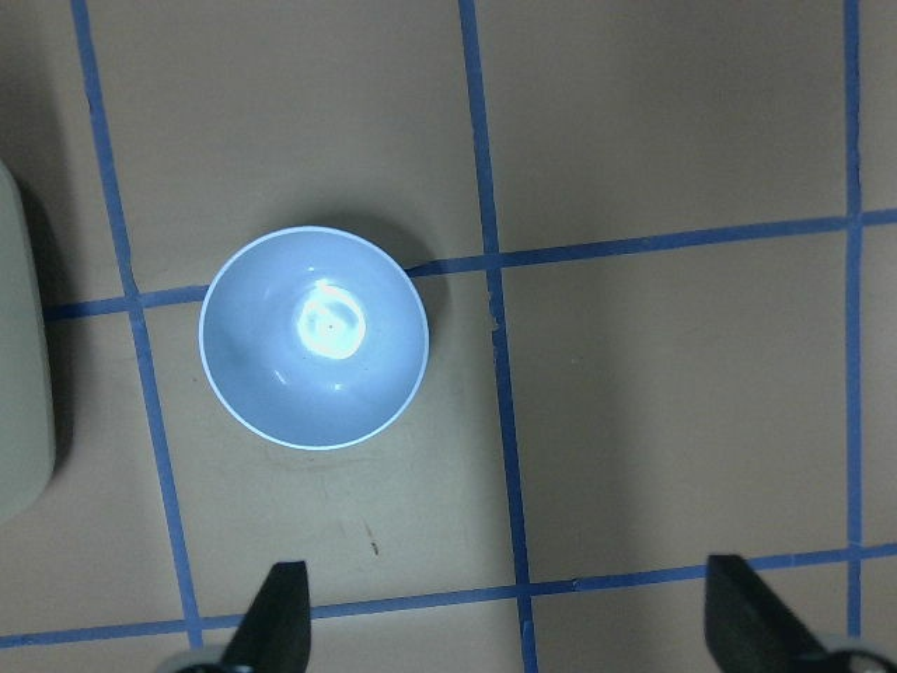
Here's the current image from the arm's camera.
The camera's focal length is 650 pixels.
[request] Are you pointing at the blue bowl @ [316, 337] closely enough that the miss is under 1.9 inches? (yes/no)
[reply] no
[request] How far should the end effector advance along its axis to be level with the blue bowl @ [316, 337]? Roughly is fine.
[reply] That'd be 28 centimeters.
